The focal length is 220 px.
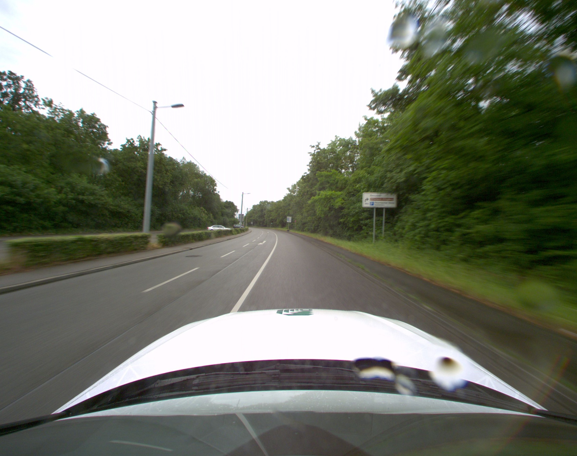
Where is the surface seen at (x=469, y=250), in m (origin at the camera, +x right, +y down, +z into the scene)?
(6.44, 0.79, 7.69)

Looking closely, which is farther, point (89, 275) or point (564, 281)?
point (89, 275)

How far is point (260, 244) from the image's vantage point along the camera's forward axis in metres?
19.0

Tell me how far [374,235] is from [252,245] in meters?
9.51

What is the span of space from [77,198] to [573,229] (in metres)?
37.2

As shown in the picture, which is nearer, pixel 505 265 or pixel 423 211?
pixel 505 265

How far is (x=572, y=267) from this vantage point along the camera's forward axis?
188 inches

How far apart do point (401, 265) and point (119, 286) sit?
834cm

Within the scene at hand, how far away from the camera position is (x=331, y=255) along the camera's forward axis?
11490mm

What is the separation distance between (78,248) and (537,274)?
590 inches

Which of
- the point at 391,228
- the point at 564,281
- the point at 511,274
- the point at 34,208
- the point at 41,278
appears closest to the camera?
the point at 564,281

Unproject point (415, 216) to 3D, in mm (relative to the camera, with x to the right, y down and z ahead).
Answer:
(6228, -552, 10660)

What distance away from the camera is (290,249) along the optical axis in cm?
1478

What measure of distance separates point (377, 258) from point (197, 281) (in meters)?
6.81

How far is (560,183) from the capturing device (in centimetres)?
518

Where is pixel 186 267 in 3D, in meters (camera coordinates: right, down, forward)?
(-3.85, 1.47, 8.40)

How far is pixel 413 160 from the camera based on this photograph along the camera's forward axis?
242 inches

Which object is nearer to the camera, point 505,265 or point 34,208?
point 505,265

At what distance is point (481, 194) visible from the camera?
9.44 m

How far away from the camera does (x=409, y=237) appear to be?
11.1 metres

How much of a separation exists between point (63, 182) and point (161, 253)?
23.9 meters

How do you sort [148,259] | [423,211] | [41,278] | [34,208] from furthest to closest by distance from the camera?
[34,208] > [423,211] > [148,259] > [41,278]

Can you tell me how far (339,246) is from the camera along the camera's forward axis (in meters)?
15.6
